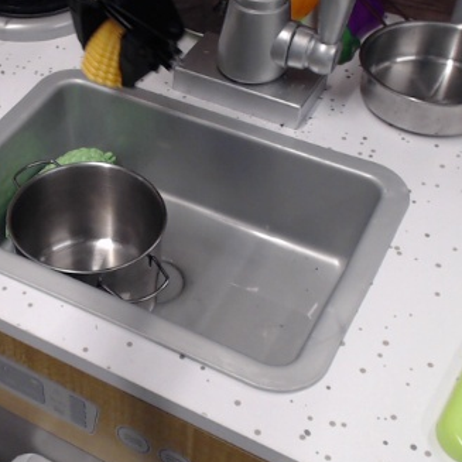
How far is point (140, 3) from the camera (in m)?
0.482
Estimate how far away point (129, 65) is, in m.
0.509
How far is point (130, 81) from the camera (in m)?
0.524
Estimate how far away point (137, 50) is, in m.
0.488
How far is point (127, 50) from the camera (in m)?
0.497
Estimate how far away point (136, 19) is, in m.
0.478
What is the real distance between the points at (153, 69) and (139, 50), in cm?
5.1
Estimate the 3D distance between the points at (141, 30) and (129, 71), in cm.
3.4
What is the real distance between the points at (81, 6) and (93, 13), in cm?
1.7
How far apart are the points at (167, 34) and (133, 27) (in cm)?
3.2
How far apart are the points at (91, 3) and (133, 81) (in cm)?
5.3
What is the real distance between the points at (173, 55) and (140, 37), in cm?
2.2
